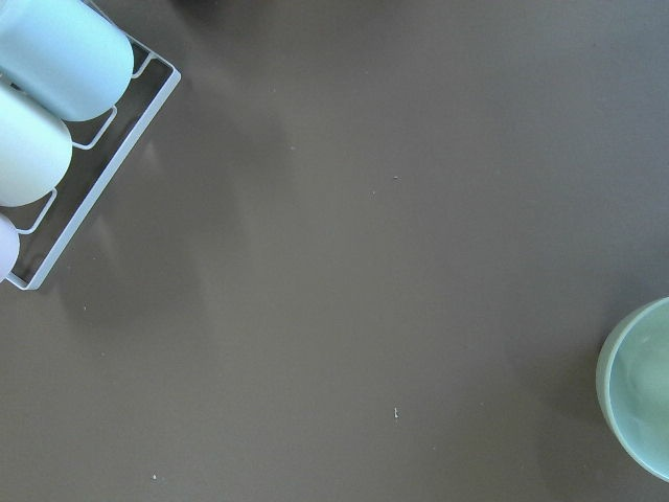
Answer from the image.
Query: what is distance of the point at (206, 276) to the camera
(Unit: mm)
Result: 407 millimeters
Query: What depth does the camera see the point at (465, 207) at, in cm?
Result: 39.8 centimeters
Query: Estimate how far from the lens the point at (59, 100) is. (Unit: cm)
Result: 32.1 centimeters
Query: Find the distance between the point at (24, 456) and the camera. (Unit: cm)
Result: 40.8 centimeters
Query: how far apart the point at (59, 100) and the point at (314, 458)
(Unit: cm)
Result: 32.3 centimeters
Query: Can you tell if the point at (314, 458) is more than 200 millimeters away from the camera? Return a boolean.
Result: true
